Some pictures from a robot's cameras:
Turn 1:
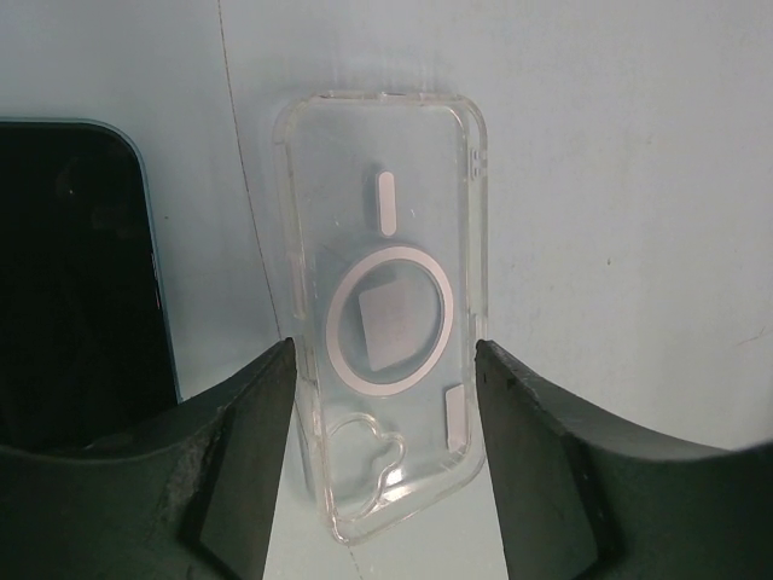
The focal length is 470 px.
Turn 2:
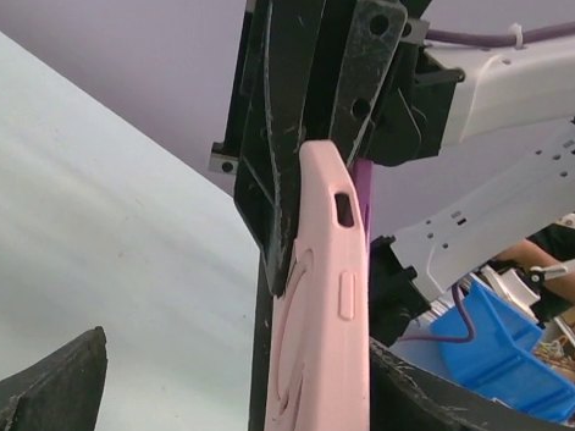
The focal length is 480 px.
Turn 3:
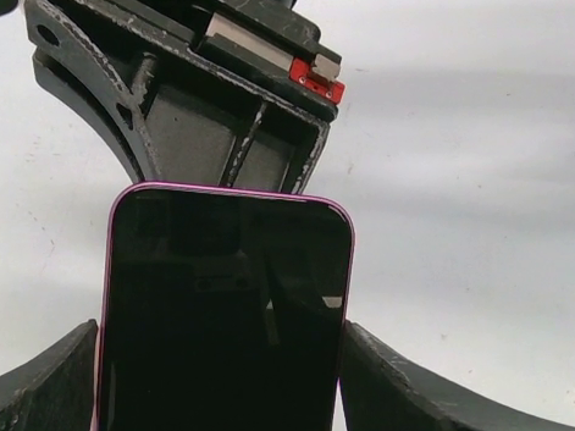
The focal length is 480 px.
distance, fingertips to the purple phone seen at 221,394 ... 2.3cm
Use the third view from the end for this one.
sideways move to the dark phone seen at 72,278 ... left: 7.8cm
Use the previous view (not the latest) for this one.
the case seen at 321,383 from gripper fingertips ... 4.8cm
